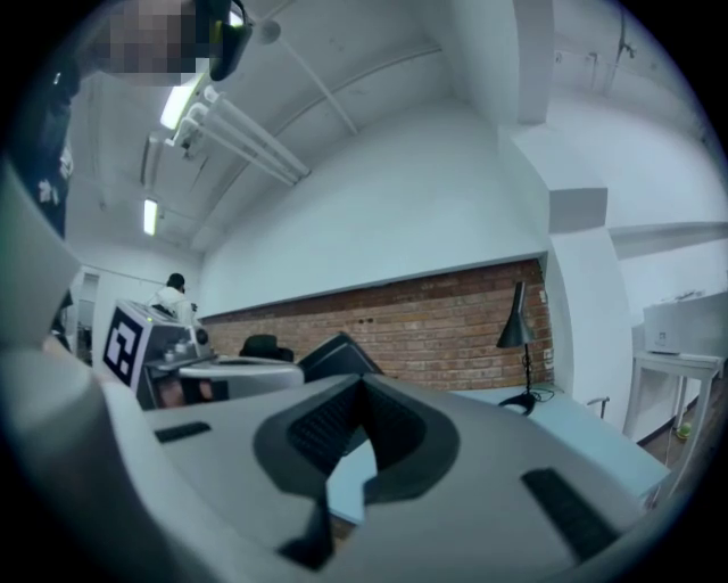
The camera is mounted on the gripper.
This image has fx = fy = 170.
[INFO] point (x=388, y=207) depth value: 101.8 cm
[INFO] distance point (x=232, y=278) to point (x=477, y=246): 259.3 cm
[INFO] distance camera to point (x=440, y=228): 84.8 cm
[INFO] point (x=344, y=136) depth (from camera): 143.4 cm
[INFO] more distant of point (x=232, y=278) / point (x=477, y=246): Point (x=232, y=278)
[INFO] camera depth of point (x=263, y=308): 168.4 cm
